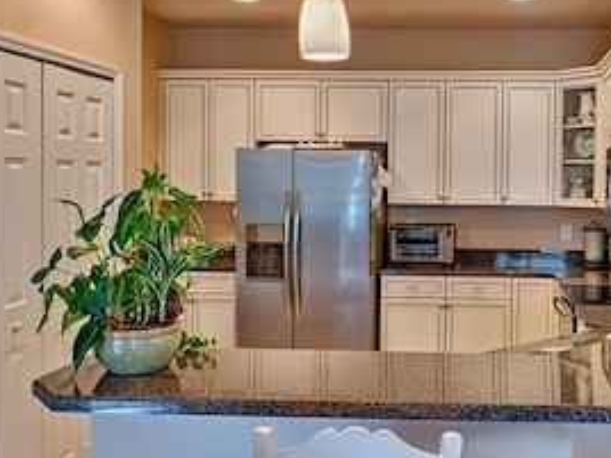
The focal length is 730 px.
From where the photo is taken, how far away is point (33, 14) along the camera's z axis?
3.16m

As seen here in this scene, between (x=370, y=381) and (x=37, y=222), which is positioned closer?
(x=370, y=381)

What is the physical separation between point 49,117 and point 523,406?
248 centimetres

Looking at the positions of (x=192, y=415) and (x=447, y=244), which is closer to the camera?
(x=192, y=415)

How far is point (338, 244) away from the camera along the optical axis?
4.46 m

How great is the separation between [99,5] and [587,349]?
2.77 m

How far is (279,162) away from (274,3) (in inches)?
40.7

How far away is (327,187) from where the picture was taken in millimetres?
4455

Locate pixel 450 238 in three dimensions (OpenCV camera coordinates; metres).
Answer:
(1.03, 0.06, 5.06)

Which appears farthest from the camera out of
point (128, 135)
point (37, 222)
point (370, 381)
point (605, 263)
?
point (605, 263)

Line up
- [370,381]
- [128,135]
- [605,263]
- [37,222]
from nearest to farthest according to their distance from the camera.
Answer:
1. [370,381]
2. [37,222]
3. [128,135]
4. [605,263]

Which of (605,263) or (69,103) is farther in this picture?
(605,263)

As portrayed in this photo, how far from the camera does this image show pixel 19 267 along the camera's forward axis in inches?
123

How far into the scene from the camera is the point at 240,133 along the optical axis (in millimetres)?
5228

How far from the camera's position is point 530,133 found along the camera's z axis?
478cm

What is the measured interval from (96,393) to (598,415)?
1023 millimetres

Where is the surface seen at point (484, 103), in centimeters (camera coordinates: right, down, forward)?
(124, -87, 485)

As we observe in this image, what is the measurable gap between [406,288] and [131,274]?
317 centimetres

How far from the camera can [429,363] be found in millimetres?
1788

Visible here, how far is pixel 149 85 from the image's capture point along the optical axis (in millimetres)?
5296

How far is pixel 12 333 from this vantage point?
3.10m

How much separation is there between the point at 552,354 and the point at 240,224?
9.74 ft

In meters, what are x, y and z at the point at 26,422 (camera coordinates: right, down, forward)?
(-1.05, 0.75, 3.21)
